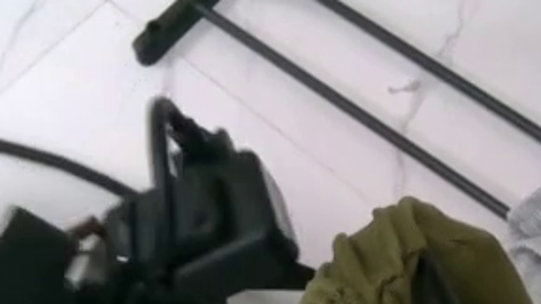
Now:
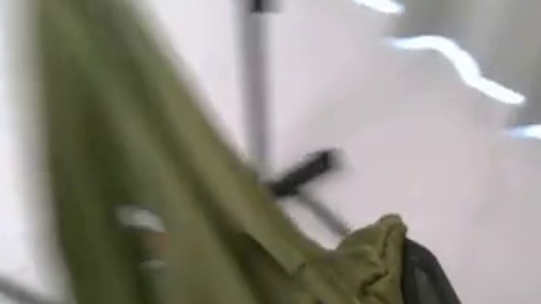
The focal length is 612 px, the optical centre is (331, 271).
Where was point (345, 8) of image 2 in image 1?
out of view
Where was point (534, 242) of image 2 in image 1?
out of view
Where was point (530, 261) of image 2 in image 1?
out of view
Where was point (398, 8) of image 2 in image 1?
out of view
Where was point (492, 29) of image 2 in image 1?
out of view
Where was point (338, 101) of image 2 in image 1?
out of view
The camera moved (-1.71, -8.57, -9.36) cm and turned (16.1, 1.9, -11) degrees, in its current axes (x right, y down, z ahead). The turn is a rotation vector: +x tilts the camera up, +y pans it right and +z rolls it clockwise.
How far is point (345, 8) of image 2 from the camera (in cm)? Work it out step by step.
Same point in image 1: out of view, so can't triangulate
Depth by eye ≈ 166.8 cm
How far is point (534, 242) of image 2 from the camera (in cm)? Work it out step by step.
Same point in image 1: out of view, so can't triangulate
Depth by eye ≈ 127.7 cm
